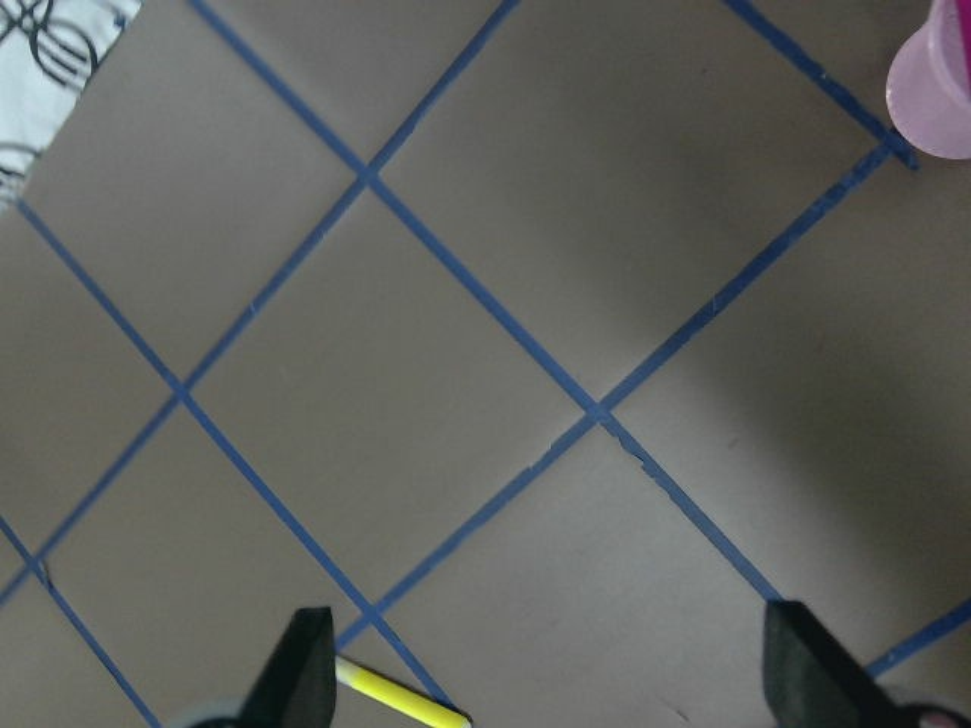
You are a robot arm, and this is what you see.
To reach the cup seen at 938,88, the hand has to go right.
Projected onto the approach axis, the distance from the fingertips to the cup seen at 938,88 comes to 22.1 centimeters.
